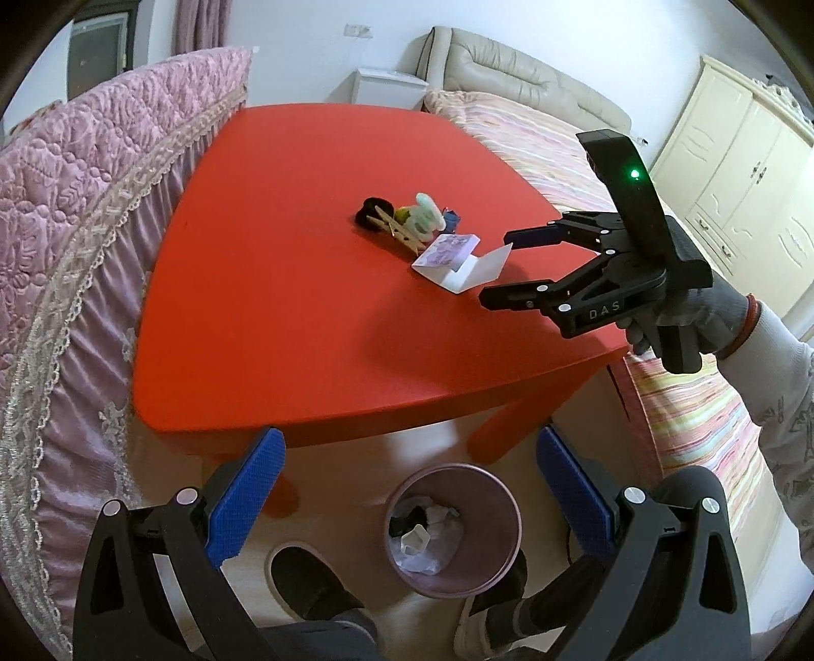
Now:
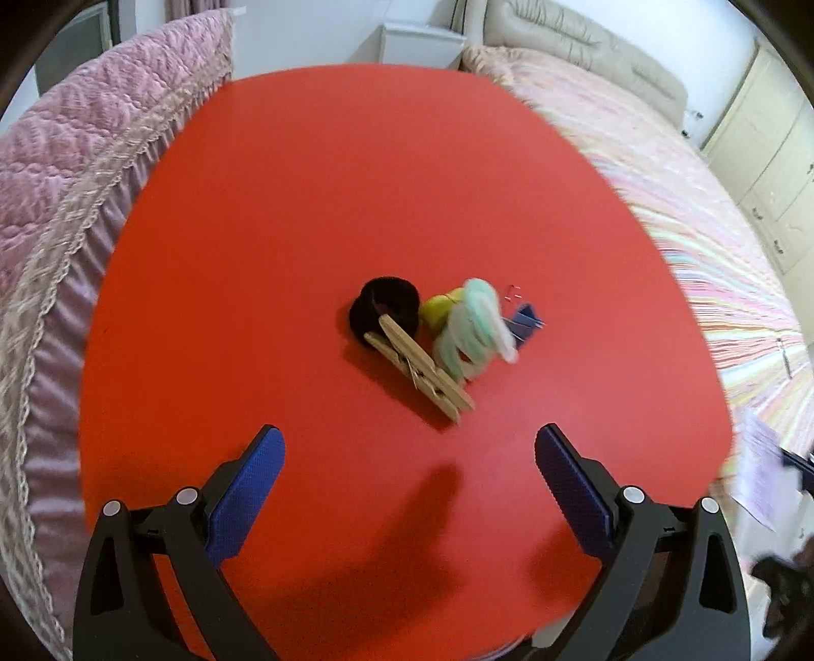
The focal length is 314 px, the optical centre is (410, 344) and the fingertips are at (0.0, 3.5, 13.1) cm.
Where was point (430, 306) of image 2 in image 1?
[399, 211]
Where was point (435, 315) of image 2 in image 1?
[402, 214]
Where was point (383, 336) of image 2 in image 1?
[377, 217]
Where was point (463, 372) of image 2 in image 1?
[419, 237]
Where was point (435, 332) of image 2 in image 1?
[403, 219]
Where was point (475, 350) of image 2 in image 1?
[426, 223]
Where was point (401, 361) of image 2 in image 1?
[387, 226]
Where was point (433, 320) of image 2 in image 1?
[401, 216]
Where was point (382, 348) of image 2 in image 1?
[376, 220]
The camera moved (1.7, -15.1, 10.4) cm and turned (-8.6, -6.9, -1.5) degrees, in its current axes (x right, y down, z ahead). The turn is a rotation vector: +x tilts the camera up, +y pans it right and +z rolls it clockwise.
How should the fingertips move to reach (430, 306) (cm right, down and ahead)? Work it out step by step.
Match in image 1: (399, 211)
Lens distortion: too large to triangulate
Depth by eye ≈ 15.6 cm
Right of the camera = (x - centre x) × depth / focal length = (430 - 410) × 15.6 / 314 = 1.0 cm
Down from the camera = (y - centre y) × depth / focal length = (306 - 344) × 15.6 / 314 = -1.9 cm
Offset = (right, down, depth) - fingertips = (1.0, -1.9, 15.6) - (0.0, 3.5, 13.1) = (1.0, -5.4, 2.5) cm
Between the fingers? no
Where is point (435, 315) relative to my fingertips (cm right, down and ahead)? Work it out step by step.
Match in image 1: (402, 214)
Lens distortion: too large to triangulate
Depth by eye ≈ 15.5 cm
Right of the camera = (x - centre x) × depth / focal length = (435 - 410) × 15.5 / 314 = 1.2 cm
Down from the camera = (y - centre y) × depth / focal length = (315 - 344) × 15.5 / 314 = -1.4 cm
Offset = (right, down, depth) - fingertips = (1.2, -1.4, 15.5) - (0.0, 3.5, 13.1) = (1.2, -4.9, 2.4) cm
Between the fingers? no
